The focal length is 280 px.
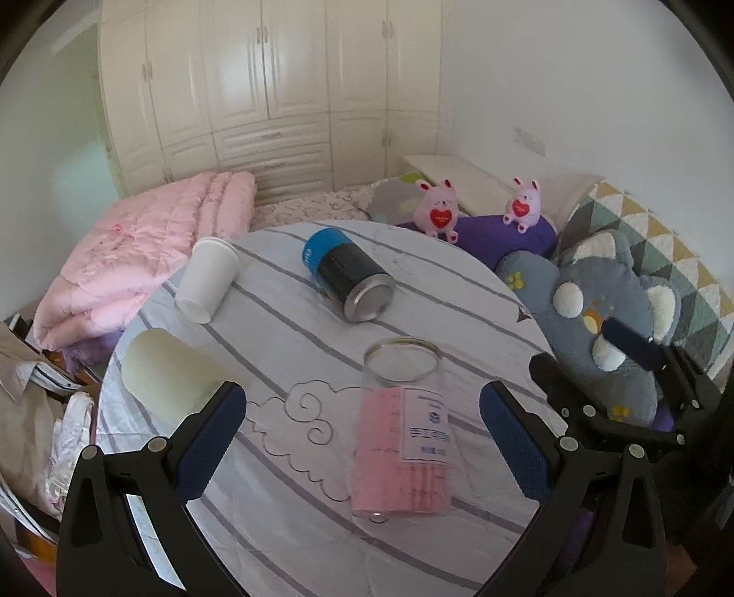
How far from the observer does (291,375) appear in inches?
10.35

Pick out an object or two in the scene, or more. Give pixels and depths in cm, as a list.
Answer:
- pink quilt (137,257): 70.8 cm
- white paper cup (208,279): 30.0 cm
- pale green cup (169,377): 18.6 cm
- striped cloth (293,519): 16.5 cm
- wardrobe (256,92): 134.1 cm

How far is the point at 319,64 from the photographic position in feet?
4.290

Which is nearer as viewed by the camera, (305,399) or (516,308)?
(305,399)

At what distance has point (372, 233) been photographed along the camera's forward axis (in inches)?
17.28

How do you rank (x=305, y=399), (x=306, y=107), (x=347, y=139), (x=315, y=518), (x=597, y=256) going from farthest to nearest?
(x=347, y=139) > (x=306, y=107) > (x=597, y=256) > (x=305, y=399) > (x=315, y=518)

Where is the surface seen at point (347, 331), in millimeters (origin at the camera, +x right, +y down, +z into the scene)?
(-14, 31, 303)

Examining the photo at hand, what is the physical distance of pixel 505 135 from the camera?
1.139 metres

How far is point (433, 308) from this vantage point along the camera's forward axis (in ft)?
1.057

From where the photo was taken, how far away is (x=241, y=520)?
0.518 ft

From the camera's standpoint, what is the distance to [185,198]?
1.033 meters

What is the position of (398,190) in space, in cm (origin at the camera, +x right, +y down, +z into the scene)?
(17.3, -50.9, 120.9)

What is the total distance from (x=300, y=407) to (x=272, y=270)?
0.206 meters

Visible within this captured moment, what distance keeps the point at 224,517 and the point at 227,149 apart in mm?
2002

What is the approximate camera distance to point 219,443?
0.264ft

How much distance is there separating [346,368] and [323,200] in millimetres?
1395

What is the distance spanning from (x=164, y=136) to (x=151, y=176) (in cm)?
31.7

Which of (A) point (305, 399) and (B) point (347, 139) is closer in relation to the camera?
(A) point (305, 399)
